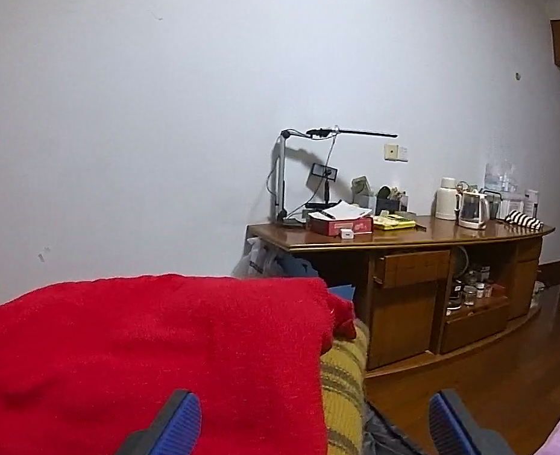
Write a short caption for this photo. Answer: A room with a bright red cloth in the foreground and a cluttered wooden desk against a pale wall.
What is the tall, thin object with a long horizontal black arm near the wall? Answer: It looks like a desk lamp.
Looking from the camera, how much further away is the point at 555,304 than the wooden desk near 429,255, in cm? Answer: Just about 68 centimeters.
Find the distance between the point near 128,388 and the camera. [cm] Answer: About 11 centimeters.
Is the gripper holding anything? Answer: No, the gripper's jaws are apart with nothing held between them.
